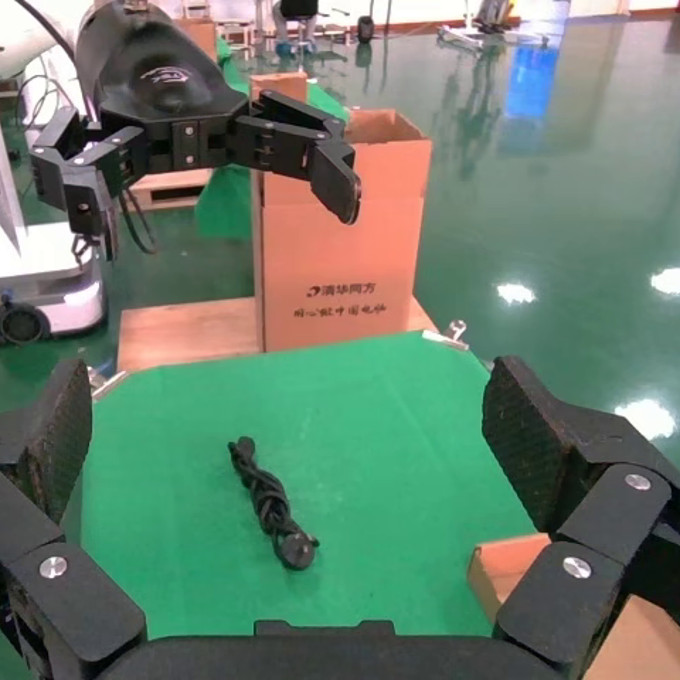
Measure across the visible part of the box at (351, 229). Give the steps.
Actual size ~ 41.1 cm
Endpoints: (258, 232), (419, 227)
Size in pixels = sqrt((419 - 258)**2 + (232 - 227)**2) = 161 px
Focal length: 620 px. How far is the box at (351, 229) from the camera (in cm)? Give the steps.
Depth = focal length * actual size / size in pixels = 620 * 41.1 / 161 = 158.3 cm
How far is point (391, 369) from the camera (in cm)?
93.3
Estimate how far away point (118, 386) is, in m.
0.922
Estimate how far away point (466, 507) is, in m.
0.710
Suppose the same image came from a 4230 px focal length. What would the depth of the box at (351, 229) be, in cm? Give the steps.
Depth = focal length * actual size / size in pixels = 4230 * 41.1 / 161 = 1079.8 cm
